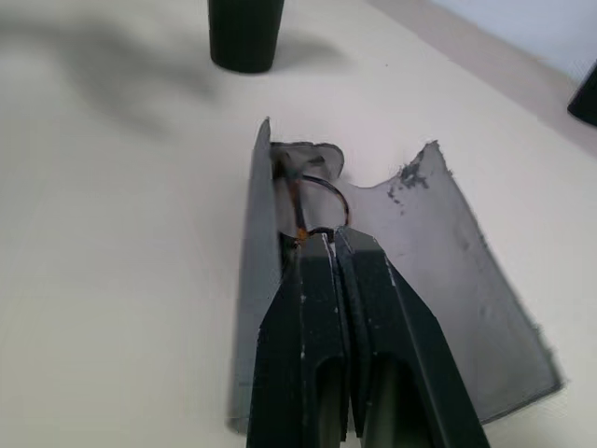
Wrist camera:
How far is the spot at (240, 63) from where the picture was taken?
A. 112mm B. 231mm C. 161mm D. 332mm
D
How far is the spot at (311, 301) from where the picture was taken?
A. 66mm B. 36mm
A
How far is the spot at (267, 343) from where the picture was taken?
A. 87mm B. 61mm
B
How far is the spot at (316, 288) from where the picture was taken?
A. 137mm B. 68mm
B
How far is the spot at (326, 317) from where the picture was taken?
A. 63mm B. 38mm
A
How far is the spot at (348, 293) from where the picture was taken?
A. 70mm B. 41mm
A
